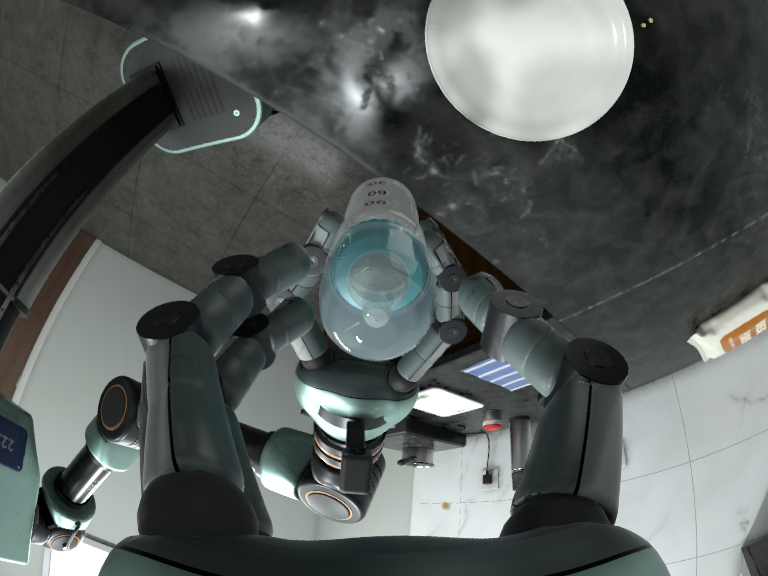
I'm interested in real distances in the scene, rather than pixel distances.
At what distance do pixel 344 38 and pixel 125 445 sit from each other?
54.1 centimetres

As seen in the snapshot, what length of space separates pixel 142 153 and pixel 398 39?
0.81m

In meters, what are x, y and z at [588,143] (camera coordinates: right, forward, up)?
(0.226, 0.302, 0.160)

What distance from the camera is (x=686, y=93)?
0.22 m

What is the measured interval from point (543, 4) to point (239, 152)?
1259mm

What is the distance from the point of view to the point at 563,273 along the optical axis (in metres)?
0.47

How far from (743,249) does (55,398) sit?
267.3 centimetres

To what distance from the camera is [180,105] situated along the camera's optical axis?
30.52 inches

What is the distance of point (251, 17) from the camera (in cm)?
22.8

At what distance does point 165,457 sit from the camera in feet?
0.13

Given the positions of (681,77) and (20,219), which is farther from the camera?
(20,219)

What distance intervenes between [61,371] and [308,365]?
2.08 metres

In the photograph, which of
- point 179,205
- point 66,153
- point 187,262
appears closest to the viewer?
point 66,153

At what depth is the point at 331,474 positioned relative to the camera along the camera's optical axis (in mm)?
242

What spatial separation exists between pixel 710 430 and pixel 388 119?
3.716ft

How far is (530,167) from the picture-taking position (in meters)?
0.34

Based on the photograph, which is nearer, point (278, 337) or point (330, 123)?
point (278, 337)

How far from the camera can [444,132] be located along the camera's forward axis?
32.2 centimetres

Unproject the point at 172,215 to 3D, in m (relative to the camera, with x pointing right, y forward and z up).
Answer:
(-1.091, 1.478, 0.374)

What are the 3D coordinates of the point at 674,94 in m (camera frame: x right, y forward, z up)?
(0.315, 0.225, 0.210)

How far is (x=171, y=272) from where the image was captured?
187.4 cm

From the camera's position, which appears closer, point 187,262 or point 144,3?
point 144,3

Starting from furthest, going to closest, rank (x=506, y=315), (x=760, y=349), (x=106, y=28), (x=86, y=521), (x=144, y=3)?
(x=106, y=28), (x=760, y=349), (x=86, y=521), (x=144, y=3), (x=506, y=315)
